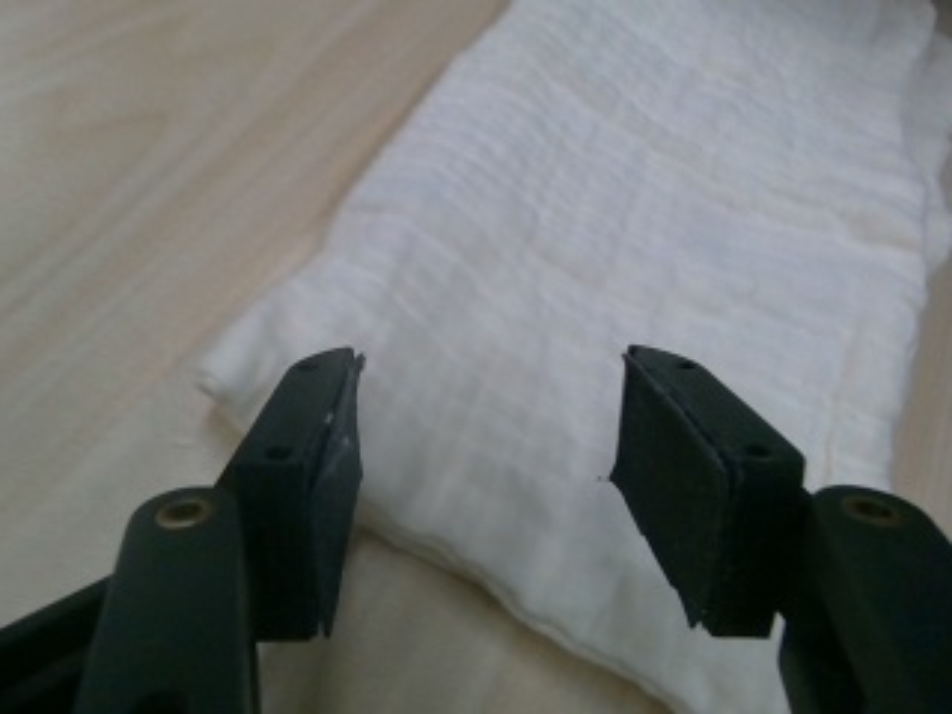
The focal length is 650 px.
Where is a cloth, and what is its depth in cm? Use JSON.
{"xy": [650, 182], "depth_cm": 17.3}
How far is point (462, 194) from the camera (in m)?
0.151
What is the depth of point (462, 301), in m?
0.139
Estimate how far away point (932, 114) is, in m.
0.222
